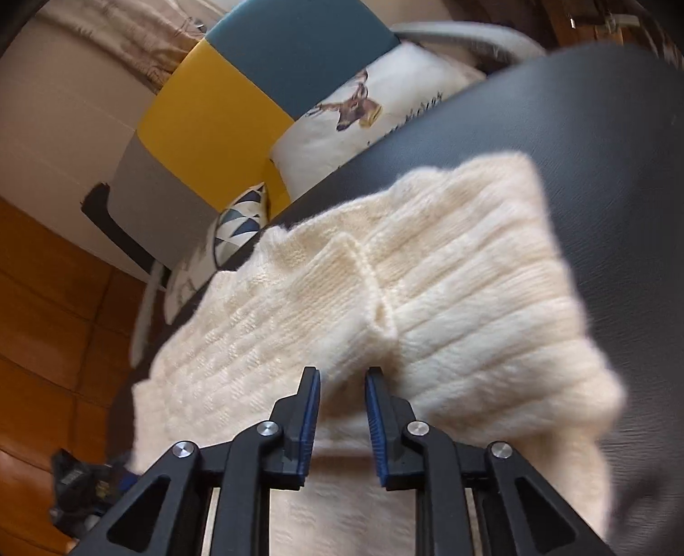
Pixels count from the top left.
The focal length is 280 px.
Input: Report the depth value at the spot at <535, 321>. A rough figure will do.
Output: About 8 cm.
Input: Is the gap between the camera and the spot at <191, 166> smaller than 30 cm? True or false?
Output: False.
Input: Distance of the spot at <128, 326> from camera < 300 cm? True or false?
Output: True.
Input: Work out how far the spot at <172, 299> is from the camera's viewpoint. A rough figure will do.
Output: About 73 cm.
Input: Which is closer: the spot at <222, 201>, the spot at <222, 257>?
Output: The spot at <222, 257>.
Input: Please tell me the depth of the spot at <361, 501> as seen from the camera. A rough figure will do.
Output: About 10 cm.
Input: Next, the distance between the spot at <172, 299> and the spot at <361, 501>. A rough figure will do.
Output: About 82 cm.
